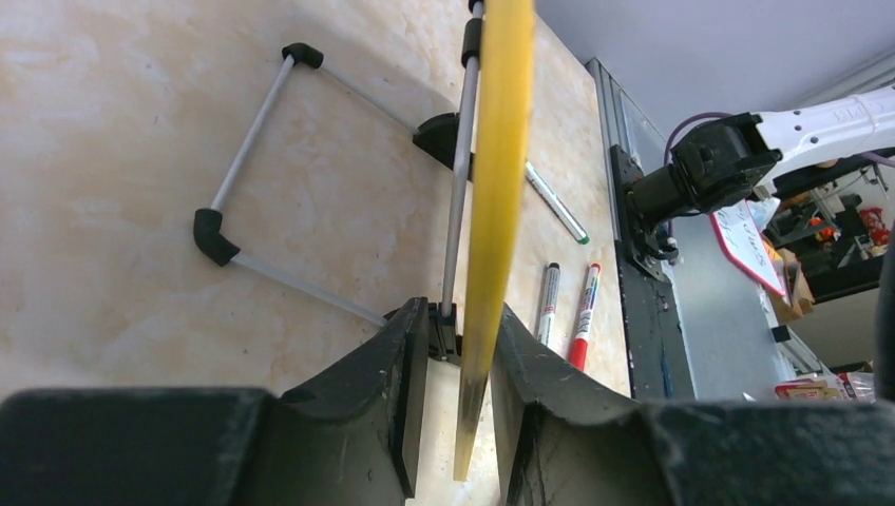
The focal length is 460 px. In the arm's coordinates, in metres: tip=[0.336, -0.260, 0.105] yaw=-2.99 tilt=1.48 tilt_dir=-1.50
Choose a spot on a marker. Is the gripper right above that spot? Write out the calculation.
Marker: at (588, 297)
Going straight down, the gripper lands at: (326, 380)
Offset right in the image: about 0.229 m
Offset up in the image: about 0.121 m
Image right, in the arm's axes = (cos(yaw), sin(yaw)) = (cos(-2.99), sin(-2.99)) = (-0.989, -0.151)
Image up, in the arm's axes = (-sin(yaw), cos(yaw)) = (0.151, -0.989)
Move = offset right * image right + offset up * image up = 0.229 * (-0.989, -0.151) + 0.121 * (0.151, -0.989) = (-0.208, -0.154) m
New position = tip + move = (0.336, -0.260) + (-0.208, -0.154) = (0.128, -0.414) m
Length of the move = sqrt((-0.208)^2 + (-0.154)^2) = 0.259 m
Lined up (within 0.02 m)? 0.259 >= 0.02, so no
